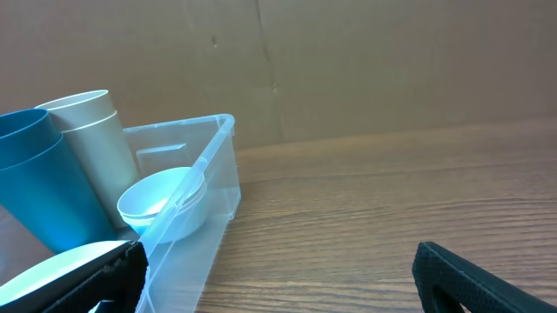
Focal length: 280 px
The 3D distance between the spot at pixel [109, 296] and the spot at pixel [432, 224] comes to 0.359 meters.
Depth comparison of the spot at pixel [546, 150] and the spot at pixel [304, 266]: the farther is the spot at pixel [546, 150].
From the lens, the spot at pixel [109, 296] is about 0.077 meters away.
The camera sees the spot at pixel [408, 176] at a depth of 0.443 meters.
Of the spot at pixel [314, 126] and the spot at pixel [432, 224], the more distant from the viewpoint is the spot at pixel [314, 126].
A string stretched from the spot at pixel [408, 176] to the spot at pixel [304, 266] would measure 0.234 meters.
From the viewpoint of this photo, the spot at pixel [145, 72] is 0.609 meters away.
